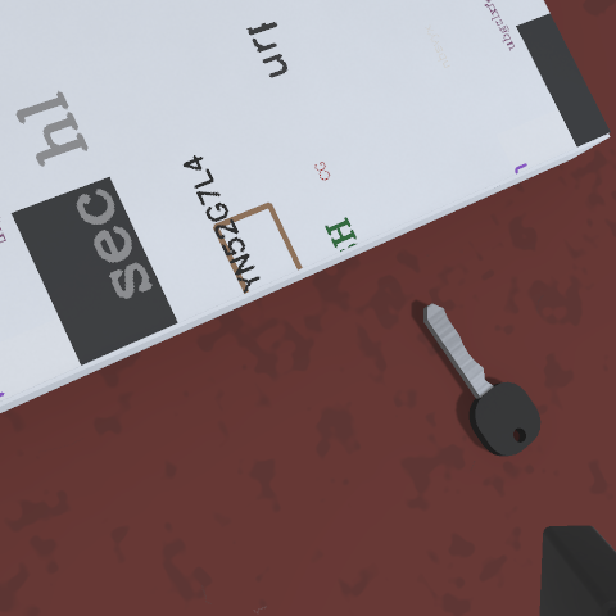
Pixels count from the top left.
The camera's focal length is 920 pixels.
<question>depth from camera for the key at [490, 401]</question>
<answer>25.2 centimeters.</answer>
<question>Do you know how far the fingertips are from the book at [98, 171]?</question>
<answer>12.0 centimeters.</answer>
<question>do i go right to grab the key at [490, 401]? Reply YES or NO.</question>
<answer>YES.</answer>
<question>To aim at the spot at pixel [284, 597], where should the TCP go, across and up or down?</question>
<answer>1.8 centimeters right, then 5.1 centimeters down.</answer>
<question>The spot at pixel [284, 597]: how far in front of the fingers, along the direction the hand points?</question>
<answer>9.7 centimeters.</answer>
